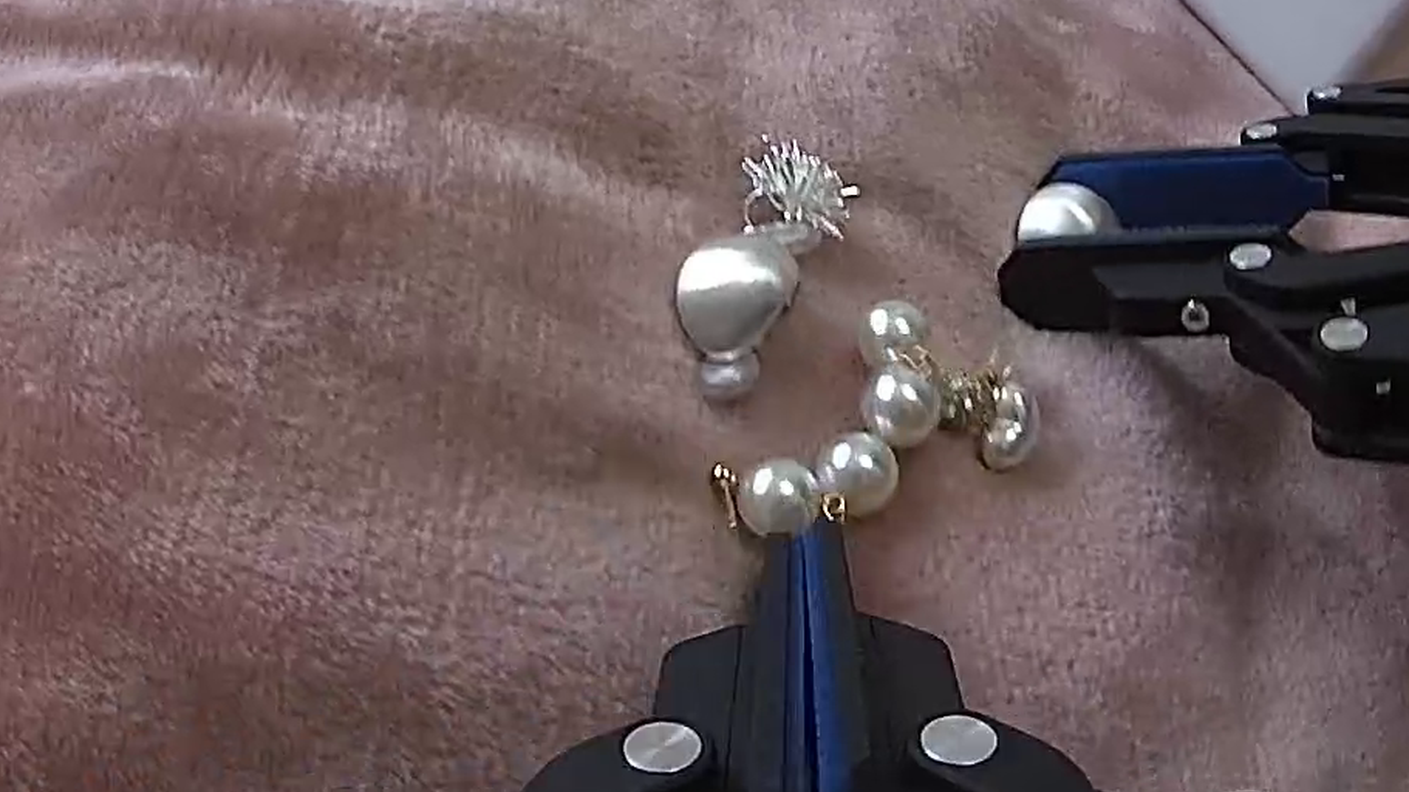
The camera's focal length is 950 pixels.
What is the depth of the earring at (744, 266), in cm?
14.8
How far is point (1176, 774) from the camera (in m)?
0.12
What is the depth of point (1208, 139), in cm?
21.6
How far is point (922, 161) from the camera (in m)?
0.17
